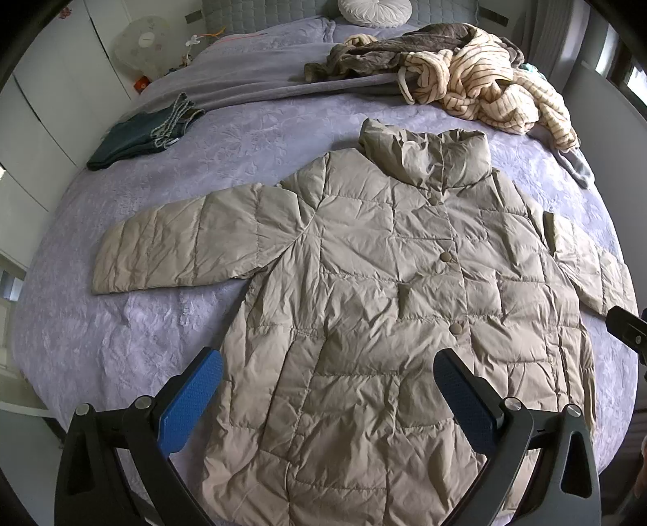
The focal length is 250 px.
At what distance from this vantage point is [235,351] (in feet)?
0.834

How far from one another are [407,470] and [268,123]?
632mm

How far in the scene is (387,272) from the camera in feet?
0.992

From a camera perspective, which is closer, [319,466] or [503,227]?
[319,466]

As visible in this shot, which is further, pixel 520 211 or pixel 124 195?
pixel 124 195

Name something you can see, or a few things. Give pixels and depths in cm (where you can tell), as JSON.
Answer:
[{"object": "fan", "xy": [143, 42]}, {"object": "lilac bedspread", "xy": [132, 336], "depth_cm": 28.9}, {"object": "beige quilted puffer jacket", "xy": [376, 292], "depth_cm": 28.2}, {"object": "round white cushion", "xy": [374, 10]}]

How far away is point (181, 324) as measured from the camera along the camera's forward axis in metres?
0.300

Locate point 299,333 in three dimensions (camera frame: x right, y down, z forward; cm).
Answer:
(-2.7, 7.8, 27.3)

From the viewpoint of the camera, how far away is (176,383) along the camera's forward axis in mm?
78

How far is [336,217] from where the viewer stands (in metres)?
0.339

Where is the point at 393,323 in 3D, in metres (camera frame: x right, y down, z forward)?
(0.076, 0.064, 0.258)

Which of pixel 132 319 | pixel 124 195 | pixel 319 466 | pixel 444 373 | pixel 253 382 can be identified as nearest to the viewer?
pixel 444 373

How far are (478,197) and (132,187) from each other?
695mm

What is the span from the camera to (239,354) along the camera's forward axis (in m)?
0.252

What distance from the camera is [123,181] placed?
45.6 centimetres

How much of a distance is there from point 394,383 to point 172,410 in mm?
211

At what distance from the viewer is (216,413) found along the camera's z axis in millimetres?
226

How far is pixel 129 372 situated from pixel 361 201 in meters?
0.428
